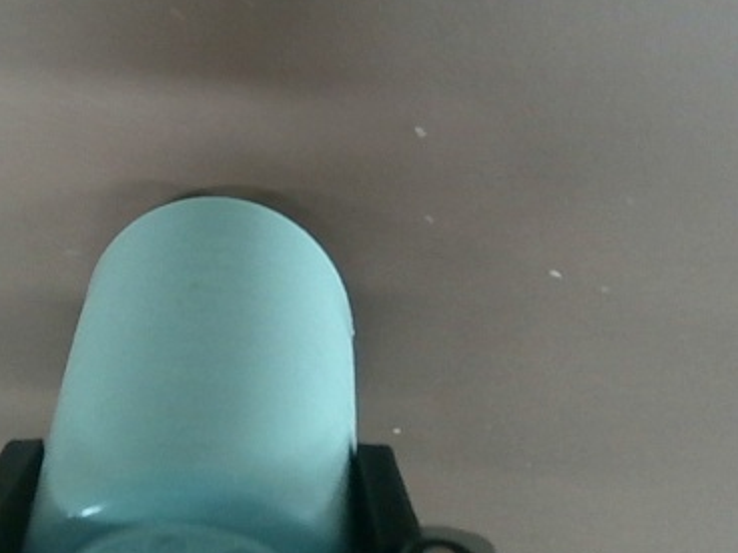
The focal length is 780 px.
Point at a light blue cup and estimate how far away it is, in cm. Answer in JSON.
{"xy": [191, 547], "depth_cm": 11.7}
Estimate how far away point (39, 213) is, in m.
0.200
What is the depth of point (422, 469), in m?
0.229
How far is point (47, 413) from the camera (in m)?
0.224
